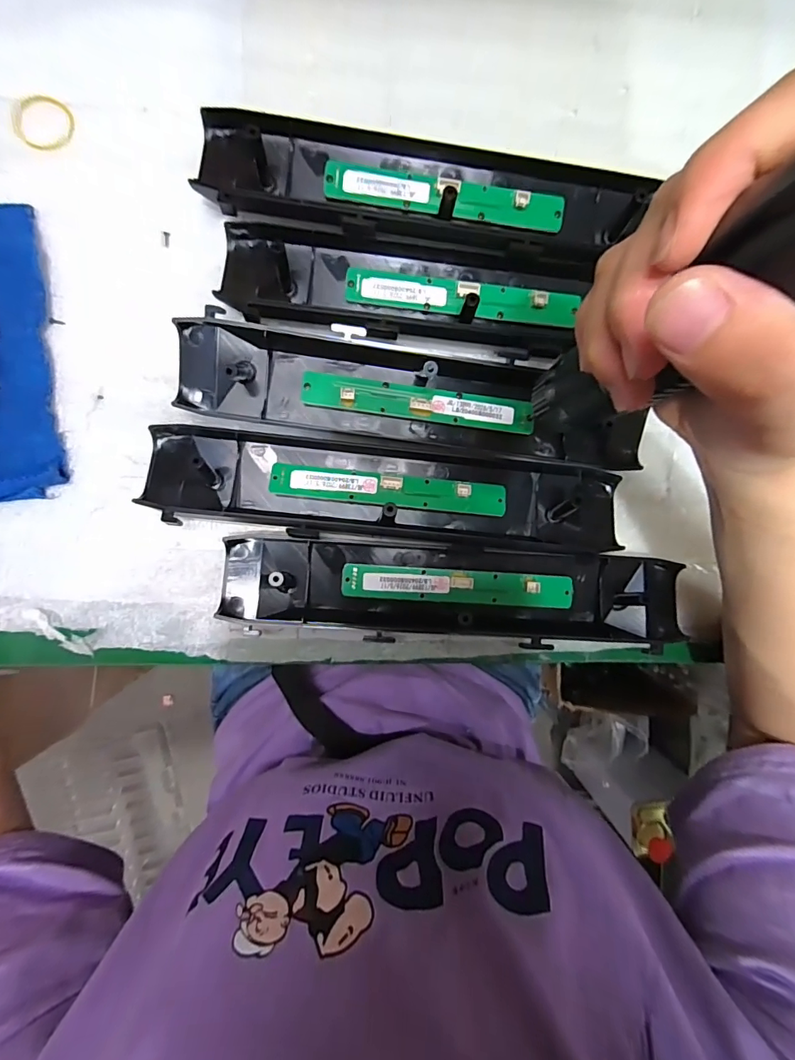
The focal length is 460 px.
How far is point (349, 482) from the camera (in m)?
0.257
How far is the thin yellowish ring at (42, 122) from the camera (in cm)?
25.7
